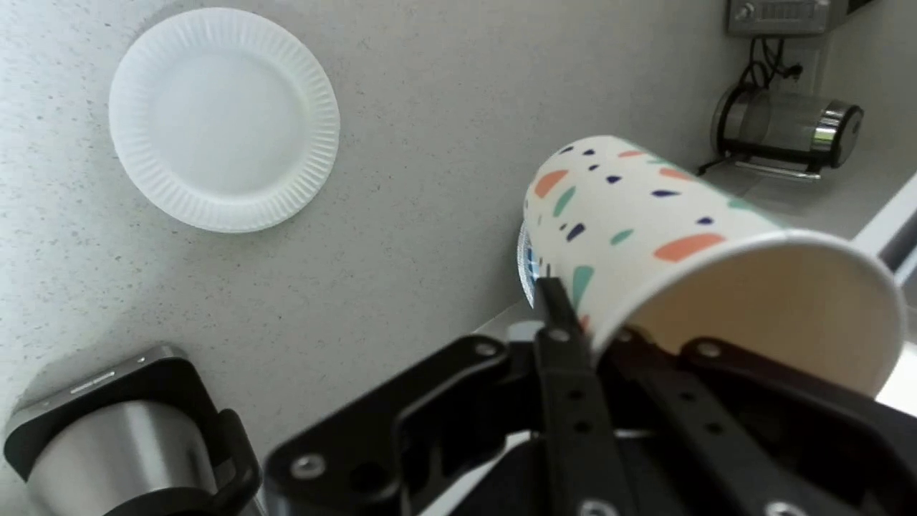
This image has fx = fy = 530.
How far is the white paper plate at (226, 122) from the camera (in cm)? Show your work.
Physical span: about 23.0 cm
Edge pixels: (126, 174), (321, 67)
Apparent span = sqrt((321 - 126)^2 + (174 - 67)^2) = 222 px
Distance = focal length * physical span / apparent span = 530 * 23.0 / 222 = 54.9 cm
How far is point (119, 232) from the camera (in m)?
0.522
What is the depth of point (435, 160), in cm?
74.1
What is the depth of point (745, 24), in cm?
107.6
